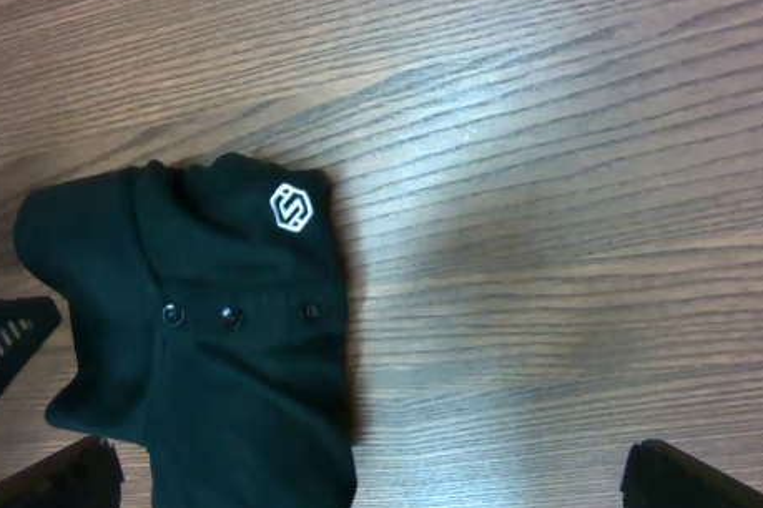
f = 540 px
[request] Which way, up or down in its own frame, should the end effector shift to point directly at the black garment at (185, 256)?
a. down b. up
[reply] a.
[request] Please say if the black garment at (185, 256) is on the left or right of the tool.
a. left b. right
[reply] a.
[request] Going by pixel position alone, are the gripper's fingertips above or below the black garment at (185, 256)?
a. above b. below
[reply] b.
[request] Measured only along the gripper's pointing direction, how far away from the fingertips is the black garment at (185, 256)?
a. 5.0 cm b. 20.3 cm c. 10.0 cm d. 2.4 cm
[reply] b.
